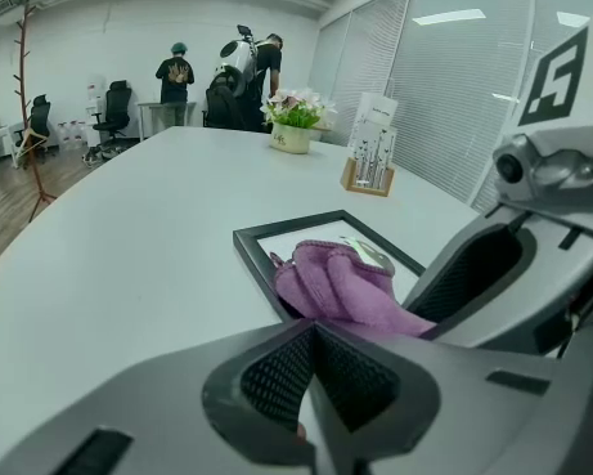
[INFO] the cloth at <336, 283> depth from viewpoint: 101 millimeters
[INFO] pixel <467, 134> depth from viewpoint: 806 millimeters
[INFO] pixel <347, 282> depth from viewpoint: 99 millimeters
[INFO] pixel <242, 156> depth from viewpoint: 446 millimeters
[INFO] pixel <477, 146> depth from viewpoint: 763 millimeters
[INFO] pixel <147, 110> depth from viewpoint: 2635 millimeters
